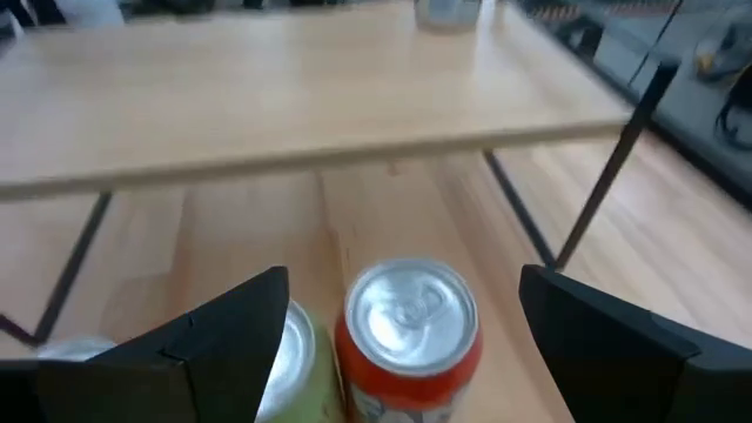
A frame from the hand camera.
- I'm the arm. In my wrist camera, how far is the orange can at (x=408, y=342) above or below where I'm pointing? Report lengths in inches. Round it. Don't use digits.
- Two inches down
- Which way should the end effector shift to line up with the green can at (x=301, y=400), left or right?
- Left
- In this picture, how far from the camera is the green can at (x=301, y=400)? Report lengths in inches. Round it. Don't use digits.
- Six inches
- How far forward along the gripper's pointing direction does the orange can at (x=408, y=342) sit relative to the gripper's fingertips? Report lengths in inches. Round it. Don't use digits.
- One inch
